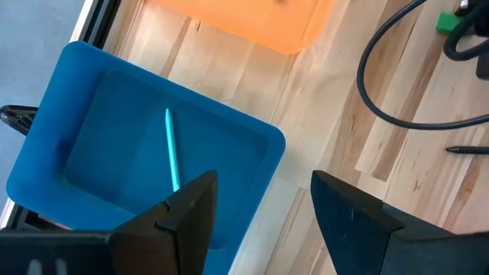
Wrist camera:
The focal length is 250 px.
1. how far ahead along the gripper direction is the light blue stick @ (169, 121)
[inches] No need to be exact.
Approx. 8in.
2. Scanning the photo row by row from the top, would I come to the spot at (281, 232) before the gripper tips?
No.
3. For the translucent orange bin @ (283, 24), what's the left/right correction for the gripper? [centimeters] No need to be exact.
Right by 4cm.
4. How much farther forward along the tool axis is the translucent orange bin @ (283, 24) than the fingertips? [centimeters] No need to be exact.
Approx. 25cm.
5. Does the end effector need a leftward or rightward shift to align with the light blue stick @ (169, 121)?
Left.
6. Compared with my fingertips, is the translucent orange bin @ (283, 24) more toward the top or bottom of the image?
Top.
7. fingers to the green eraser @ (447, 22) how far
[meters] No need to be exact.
Approx. 0.35m.
